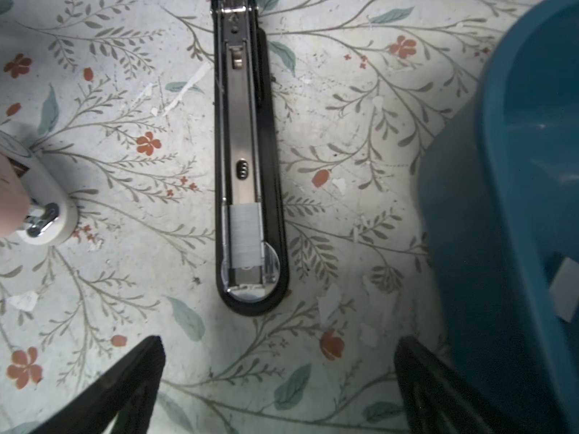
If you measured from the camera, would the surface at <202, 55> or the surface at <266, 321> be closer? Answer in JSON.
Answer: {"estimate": "surface at <266, 321>"}
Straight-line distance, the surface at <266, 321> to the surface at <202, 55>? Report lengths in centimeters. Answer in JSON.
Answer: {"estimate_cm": 15.3}
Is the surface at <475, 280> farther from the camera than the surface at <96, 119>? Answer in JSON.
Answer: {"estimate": false}
